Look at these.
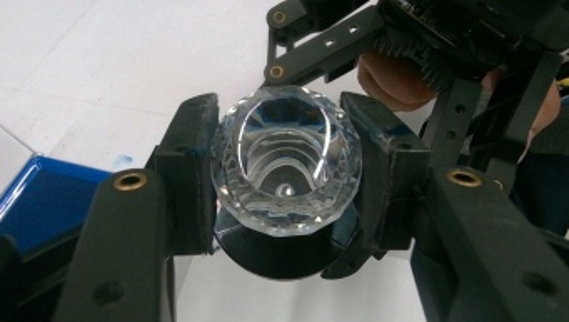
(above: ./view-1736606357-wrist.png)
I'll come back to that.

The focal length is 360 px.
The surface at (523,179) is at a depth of 347 millimetres.
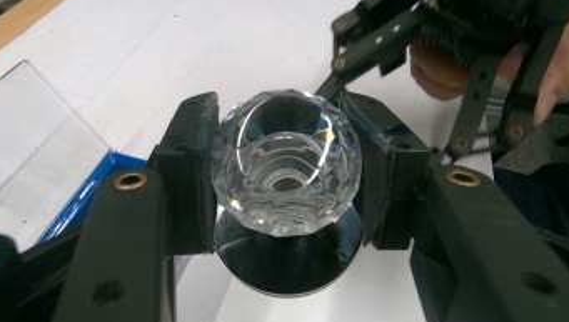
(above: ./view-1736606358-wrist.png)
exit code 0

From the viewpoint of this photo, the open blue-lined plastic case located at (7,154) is 227 millimetres away.
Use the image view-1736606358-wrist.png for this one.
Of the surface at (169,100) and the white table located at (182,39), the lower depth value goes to the surface at (169,100).
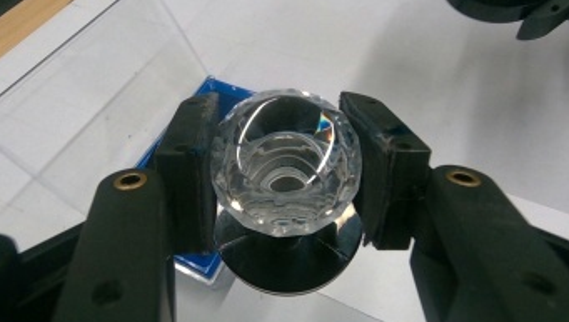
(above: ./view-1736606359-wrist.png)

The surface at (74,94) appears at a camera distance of 212 millimetres.
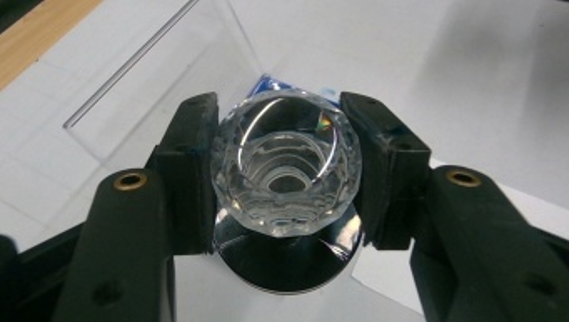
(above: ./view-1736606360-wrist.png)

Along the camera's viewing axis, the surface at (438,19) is 344 millimetres out.
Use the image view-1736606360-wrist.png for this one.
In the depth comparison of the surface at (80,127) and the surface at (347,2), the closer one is the surface at (80,127).
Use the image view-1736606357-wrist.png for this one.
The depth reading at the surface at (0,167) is 235 millimetres.
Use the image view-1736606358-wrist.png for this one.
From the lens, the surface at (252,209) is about 91 millimetres away.
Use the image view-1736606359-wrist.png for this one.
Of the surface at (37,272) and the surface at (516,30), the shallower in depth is the surface at (37,272).
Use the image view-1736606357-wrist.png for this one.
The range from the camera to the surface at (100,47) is 313 millimetres.
